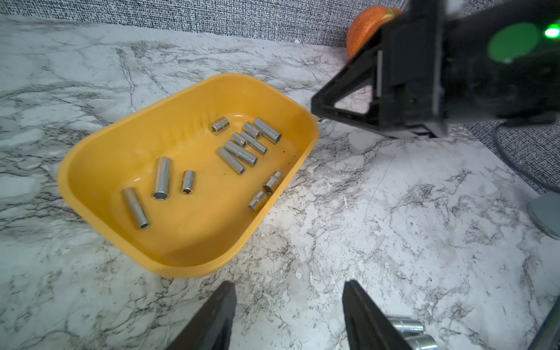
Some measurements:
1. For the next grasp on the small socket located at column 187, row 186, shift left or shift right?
Left
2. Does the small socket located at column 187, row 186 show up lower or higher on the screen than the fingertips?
Higher
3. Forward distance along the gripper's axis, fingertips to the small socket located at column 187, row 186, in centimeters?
12.6 cm
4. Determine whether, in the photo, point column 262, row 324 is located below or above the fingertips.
Below
